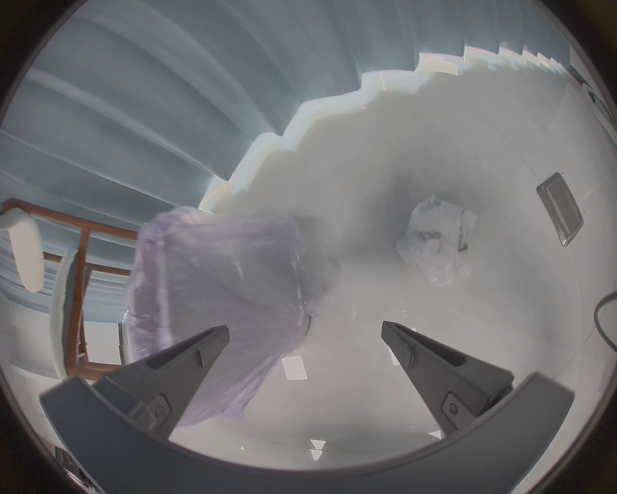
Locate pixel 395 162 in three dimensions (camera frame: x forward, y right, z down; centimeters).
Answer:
(27.1, 16.5, -16.1)

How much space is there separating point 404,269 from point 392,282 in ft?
0.092

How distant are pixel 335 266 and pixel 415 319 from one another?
15.7cm

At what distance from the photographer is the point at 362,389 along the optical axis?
0.713ft

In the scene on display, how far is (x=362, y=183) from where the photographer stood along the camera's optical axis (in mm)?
297

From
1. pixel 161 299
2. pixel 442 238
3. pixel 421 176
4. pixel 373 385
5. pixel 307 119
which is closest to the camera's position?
pixel 161 299

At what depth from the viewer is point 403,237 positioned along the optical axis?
24.0cm

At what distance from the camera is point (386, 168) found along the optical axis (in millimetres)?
278

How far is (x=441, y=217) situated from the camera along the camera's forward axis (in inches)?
6.00

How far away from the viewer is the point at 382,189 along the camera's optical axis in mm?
275

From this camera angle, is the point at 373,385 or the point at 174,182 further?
the point at 174,182

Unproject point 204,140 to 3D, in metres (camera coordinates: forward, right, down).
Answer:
(0.353, -0.276, -0.287)

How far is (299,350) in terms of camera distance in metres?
0.289

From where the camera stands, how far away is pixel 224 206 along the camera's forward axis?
1.709ft

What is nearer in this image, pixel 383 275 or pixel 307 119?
pixel 383 275

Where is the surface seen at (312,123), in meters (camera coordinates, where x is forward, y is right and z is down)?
(0.404, 0.013, -0.353)

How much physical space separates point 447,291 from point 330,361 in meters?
0.222

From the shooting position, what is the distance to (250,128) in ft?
1.360

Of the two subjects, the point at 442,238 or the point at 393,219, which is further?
the point at 393,219

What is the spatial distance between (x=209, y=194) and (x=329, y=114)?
0.497m

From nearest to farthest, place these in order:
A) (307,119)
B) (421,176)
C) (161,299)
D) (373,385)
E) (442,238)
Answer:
(161,299) → (442,238) → (373,385) → (421,176) → (307,119)

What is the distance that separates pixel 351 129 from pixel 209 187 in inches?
20.44

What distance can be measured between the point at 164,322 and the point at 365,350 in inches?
10.53
